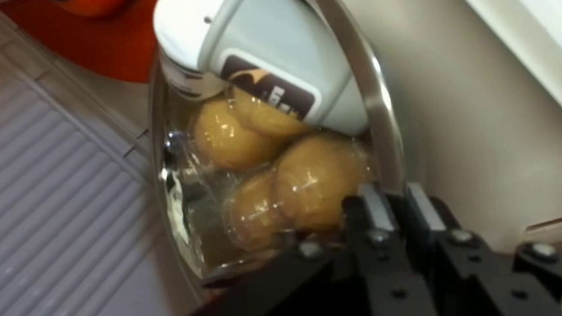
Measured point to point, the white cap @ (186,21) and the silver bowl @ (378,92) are 8.1 cm apart.
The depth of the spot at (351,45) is 16.3 cm.
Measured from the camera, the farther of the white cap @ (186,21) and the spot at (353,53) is the white cap @ (186,21).
